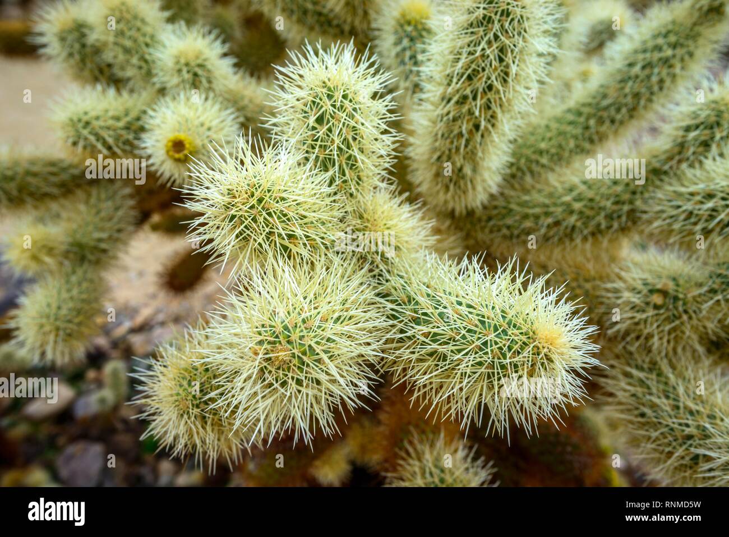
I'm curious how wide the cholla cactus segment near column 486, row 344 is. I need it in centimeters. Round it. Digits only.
6
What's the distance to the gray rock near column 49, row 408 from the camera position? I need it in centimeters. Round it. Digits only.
59
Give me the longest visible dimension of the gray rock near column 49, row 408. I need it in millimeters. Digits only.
50
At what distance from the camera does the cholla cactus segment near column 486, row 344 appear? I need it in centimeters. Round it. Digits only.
25
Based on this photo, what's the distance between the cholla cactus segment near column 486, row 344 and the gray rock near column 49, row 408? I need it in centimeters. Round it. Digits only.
47
